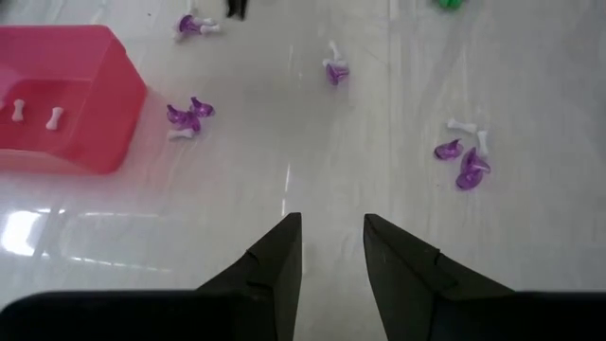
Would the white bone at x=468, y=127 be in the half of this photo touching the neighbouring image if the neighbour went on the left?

no

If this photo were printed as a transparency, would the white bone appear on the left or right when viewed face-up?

right

